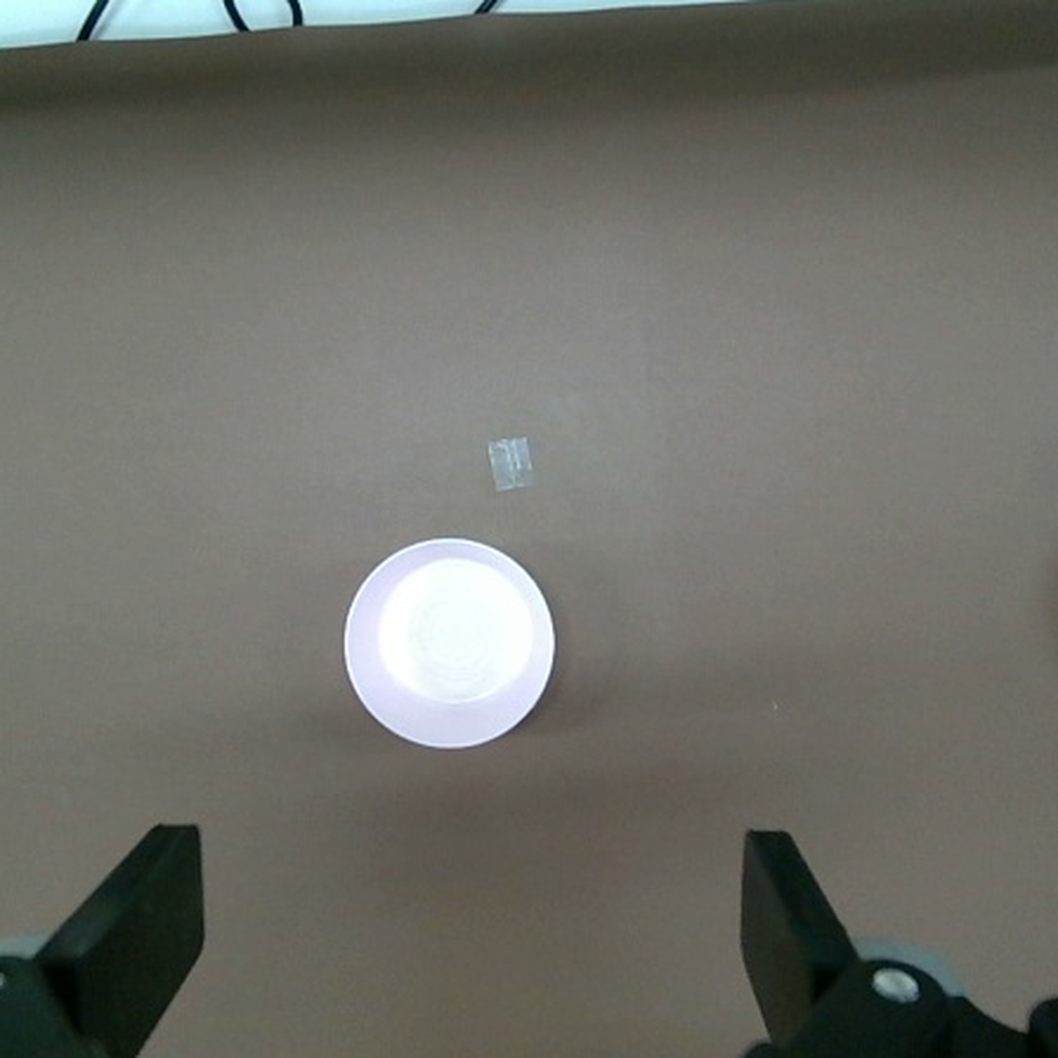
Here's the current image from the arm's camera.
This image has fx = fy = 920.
Quick one: is the white bowl at (449,622) under 0.09 m wide? No.
